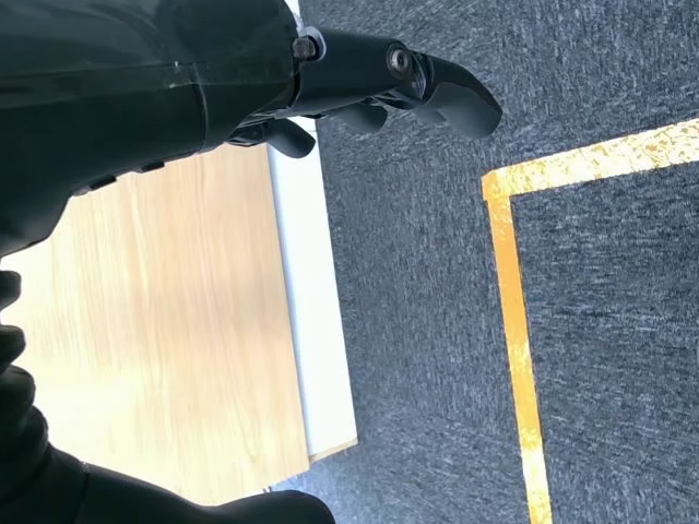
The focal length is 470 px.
Say the depth of point (x=489, y=270). approximately 62.7 cm
Need to know if point (x=625, y=25) is further from the camera than point (x=258, y=258). no
Between point (x=625, y=25) and point (x=184, y=370), what's the distance? approximately 79.4 cm
Can you tell how far point (x=130, y=433) is from the camera? approximately 77.3 cm
